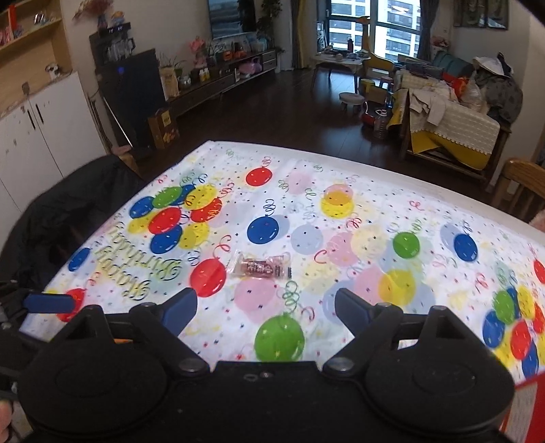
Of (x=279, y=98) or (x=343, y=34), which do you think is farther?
(x=343, y=34)

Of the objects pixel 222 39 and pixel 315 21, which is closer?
pixel 222 39

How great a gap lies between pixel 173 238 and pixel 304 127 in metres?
2.063

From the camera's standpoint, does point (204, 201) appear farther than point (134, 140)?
No

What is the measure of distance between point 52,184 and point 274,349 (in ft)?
6.065

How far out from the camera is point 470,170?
4.562 feet

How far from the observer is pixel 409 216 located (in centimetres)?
30.8

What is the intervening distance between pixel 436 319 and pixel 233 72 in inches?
131.64

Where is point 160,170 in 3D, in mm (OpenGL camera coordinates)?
(-795, 459, -1730)

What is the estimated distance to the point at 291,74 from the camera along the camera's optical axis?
3561mm

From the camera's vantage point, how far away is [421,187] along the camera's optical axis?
1.150 ft

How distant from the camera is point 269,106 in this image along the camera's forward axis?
249.9 centimetres

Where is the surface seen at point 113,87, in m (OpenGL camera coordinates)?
(-1.222, 1.148, -1.488)

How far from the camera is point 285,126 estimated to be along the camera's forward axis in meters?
2.113

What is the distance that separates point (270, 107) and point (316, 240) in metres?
2.542

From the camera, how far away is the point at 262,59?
122.98 inches

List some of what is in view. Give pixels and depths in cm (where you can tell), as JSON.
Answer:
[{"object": "red box", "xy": [524, 409]}, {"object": "small red wrapped candy", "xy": [260, 266], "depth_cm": 27.0}]

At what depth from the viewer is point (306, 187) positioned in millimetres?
358
